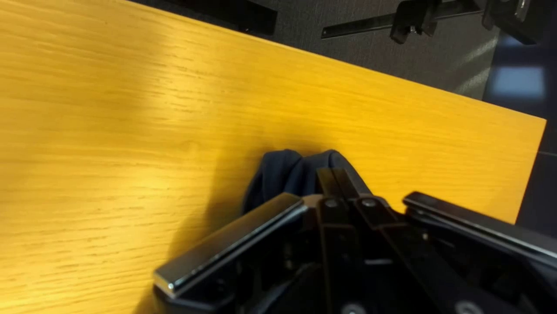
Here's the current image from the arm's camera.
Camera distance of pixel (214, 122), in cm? It's about 19.6 centimetres away.
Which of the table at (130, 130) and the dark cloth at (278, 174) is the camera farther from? The dark cloth sits farther back.
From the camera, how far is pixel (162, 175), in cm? About 18.7 centimetres from the camera.
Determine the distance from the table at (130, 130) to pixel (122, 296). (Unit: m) Estimated: 0.100 metres.
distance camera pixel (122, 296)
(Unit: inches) 7.5 inches, roughly.
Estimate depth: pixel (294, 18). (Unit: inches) Around 38.9 inches.
